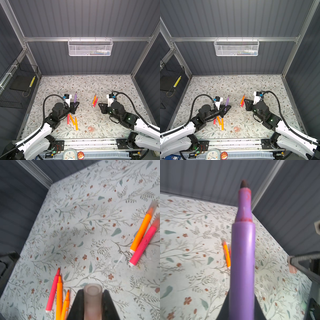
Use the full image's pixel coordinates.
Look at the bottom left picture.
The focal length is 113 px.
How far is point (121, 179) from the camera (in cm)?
40.0
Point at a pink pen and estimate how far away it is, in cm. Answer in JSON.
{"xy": [144, 244], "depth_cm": 25.1}
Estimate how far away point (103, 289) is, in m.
0.28
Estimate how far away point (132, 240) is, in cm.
28.5
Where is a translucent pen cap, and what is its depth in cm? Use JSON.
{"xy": [93, 303], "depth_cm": 8.4}
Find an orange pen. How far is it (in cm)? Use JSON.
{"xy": [141, 231], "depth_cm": 26.8}
